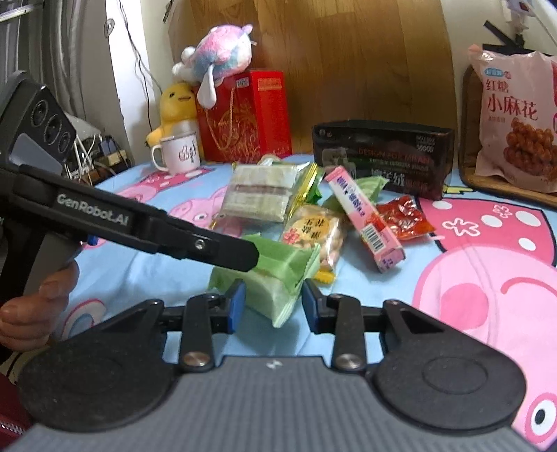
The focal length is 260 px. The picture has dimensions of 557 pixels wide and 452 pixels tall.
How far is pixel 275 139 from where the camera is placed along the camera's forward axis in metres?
0.524

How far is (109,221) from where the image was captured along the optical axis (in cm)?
10.7

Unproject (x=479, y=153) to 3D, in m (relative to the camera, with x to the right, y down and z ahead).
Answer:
(0.361, -0.119, 0.331)

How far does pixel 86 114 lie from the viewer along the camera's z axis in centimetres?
86.9

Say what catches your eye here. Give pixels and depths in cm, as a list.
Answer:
- folded wrapped packet (279, 278): 13.6 cm
- cartoon bedsheet (470, 278): 15.8 cm
- foil sachet (404, 217): 23.6 cm
- peanut packet (315, 233): 22.0 cm
- long biscuit box (362, 217): 20.7 cm
- wafer pack (259, 198): 26.6 cm

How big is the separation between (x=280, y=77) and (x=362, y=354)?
551 millimetres

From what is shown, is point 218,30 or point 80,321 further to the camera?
point 218,30

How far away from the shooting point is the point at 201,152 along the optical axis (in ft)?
2.072

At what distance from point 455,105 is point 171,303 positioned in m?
0.542

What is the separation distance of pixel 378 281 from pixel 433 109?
0.402 m

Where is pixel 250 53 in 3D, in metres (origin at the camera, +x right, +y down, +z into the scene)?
(-0.049, -0.385, 0.499)

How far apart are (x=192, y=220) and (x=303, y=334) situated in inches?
8.92

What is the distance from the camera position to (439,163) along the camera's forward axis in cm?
25.8

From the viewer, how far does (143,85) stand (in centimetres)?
74.2

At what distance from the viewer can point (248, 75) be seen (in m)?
0.438

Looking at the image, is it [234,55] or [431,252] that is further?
[234,55]

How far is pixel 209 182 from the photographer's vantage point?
459mm

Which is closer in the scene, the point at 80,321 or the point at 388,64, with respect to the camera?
the point at 80,321
